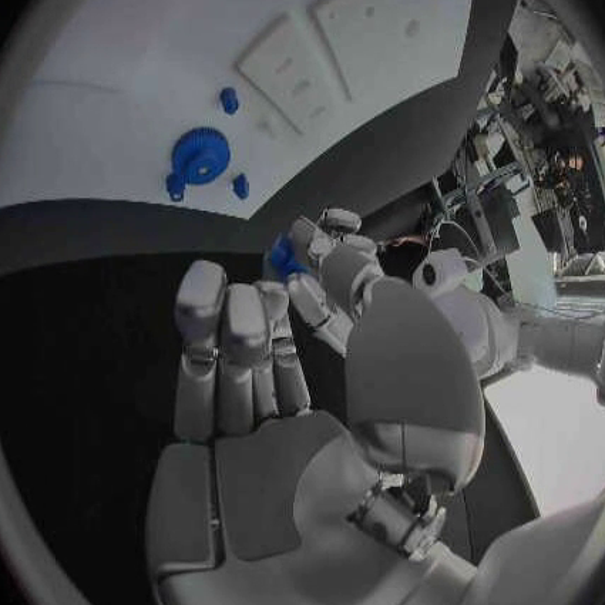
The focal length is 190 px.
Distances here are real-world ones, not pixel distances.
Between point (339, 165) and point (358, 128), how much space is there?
7.9 centimetres

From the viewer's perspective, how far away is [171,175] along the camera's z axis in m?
0.162

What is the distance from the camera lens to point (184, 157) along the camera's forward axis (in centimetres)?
14.2

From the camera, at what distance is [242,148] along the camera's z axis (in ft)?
0.605

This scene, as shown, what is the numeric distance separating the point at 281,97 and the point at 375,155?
231 millimetres

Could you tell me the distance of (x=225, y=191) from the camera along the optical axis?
0.775 ft

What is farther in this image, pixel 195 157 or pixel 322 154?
pixel 322 154

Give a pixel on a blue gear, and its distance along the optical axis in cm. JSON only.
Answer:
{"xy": [192, 155], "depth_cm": 14.5}

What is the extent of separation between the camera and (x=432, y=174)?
1.444 ft

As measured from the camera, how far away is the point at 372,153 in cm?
28.6

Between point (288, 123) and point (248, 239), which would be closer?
point (288, 123)

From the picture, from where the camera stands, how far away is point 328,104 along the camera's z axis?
0.162 m

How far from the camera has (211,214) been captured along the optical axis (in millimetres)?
275

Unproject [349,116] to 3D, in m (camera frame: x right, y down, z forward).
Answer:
(0.055, -0.184, 0.188)

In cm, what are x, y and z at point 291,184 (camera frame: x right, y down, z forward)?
(-2.0, -16.0, 30.1)

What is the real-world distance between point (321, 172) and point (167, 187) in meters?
0.237

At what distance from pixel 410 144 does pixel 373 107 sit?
16.3cm

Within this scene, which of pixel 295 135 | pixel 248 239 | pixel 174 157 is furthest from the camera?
pixel 248 239
